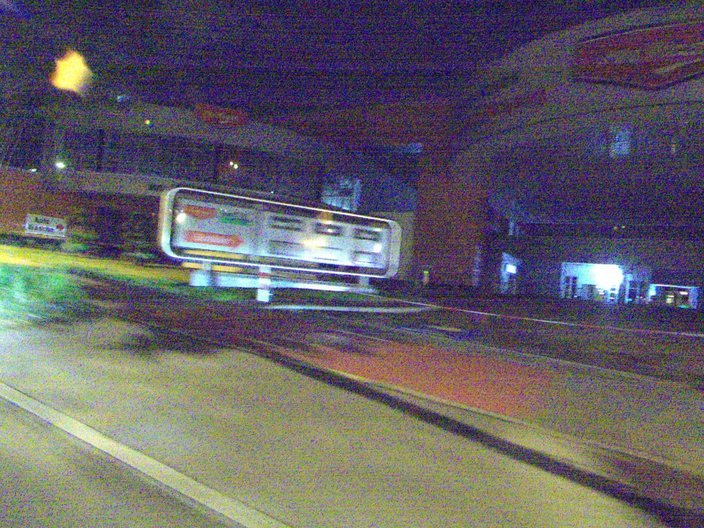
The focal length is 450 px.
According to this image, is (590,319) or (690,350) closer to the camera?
(690,350)

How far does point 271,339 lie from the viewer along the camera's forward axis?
7.55 meters

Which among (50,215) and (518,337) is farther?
(50,215)

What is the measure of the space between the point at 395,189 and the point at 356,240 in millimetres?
36822

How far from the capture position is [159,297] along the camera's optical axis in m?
11.8

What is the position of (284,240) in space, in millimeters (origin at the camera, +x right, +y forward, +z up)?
(-2284, 15648, 784)

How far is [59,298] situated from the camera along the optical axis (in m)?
8.91

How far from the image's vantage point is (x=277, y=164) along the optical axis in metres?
45.7

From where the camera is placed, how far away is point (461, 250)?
4171 centimetres

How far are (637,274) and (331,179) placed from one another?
4919cm

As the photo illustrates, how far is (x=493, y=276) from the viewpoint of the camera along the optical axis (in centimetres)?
4602

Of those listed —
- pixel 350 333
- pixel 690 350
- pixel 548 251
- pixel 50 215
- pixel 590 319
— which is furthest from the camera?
pixel 548 251

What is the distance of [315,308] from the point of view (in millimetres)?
12146

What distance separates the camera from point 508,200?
4848cm

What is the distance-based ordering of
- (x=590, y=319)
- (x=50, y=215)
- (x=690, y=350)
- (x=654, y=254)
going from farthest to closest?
(x=654, y=254) → (x=50, y=215) → (x=590, y=319) → (x=690, y=350)

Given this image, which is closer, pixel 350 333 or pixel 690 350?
pixel 350 333

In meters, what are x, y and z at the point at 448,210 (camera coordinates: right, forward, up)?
(9.24, 42.57, 4.89)

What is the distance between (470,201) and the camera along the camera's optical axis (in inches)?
1637

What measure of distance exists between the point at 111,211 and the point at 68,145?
28.3 ft

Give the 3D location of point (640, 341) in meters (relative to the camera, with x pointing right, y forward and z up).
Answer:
(7.42, 11.13, -1.92)

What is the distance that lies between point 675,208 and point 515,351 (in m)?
46.8

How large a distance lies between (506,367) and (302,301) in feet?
22.2

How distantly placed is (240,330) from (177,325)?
3.44 ft
